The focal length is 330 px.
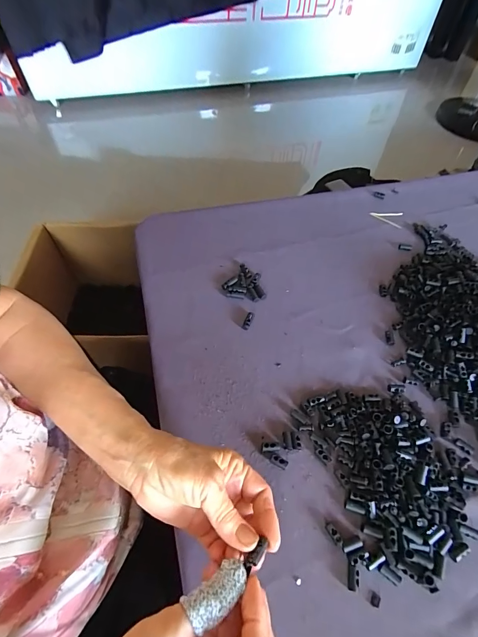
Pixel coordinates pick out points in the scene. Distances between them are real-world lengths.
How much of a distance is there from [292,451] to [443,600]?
0.558ft

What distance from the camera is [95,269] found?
1023 mm

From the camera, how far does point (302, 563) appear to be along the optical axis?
0.948 feet

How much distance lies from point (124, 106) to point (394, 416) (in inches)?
84.92

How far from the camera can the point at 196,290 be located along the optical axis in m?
0.46

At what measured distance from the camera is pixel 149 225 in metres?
0.52

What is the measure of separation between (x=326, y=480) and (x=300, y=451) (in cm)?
3.7

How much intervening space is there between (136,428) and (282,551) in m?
0.17

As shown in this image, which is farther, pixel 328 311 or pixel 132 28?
pixel 132 28

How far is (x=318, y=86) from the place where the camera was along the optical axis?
2364 millimetres

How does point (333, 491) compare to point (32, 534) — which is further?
point (333, 491)

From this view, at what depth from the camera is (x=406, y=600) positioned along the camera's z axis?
27.5 centimetres

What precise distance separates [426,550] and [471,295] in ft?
0.98

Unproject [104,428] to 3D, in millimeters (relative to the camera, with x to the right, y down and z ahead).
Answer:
(-108, 89, 269)

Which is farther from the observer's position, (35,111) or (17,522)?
(35,111)

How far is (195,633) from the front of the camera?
199 mm

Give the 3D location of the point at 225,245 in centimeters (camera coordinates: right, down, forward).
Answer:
(-2.0, -11.2, 51.2)

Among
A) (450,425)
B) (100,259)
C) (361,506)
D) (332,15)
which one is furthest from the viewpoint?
(332,15)

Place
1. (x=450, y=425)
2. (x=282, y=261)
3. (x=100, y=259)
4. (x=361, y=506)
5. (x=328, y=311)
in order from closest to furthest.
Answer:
(x=361, y=506) < (x=450, y=425) < (x=328, y=311) < (x=282, y=261) < (x=100, y=259)

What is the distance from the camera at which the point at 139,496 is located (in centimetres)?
25.4

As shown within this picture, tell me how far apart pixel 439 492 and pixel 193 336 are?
30.8 centimetres

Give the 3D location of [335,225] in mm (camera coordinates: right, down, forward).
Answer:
(162, -156, 552)

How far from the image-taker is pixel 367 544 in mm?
293
